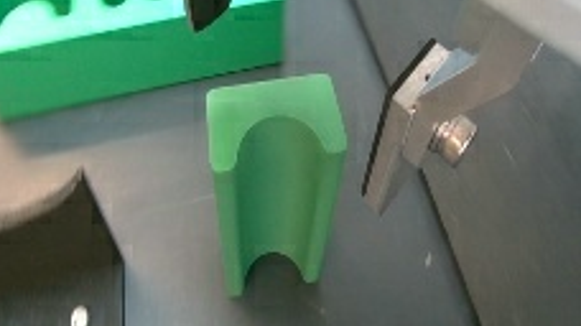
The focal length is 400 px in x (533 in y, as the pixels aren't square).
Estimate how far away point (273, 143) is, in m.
0.189
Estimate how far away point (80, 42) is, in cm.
27.8
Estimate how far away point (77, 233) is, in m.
0.216
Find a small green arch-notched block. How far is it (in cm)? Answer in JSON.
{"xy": [279, 148], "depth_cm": 19.2}
